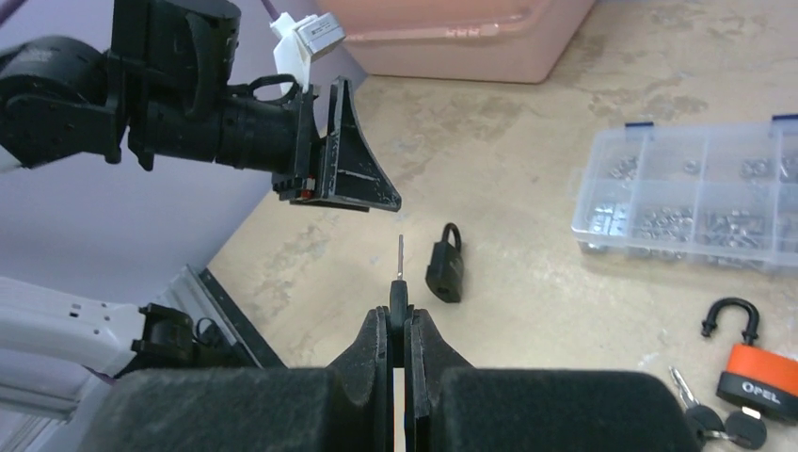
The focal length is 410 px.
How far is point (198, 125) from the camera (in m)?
0.295
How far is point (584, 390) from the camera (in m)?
0.033
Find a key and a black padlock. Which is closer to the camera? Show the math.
Key: at (705, 423), depth ≈ 29.8 cm
Black padlock: at (444, 268), depth ≈ 43.0 cm
Depths: 29.8 < 43.0
Closer: key
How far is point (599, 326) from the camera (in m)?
0.376
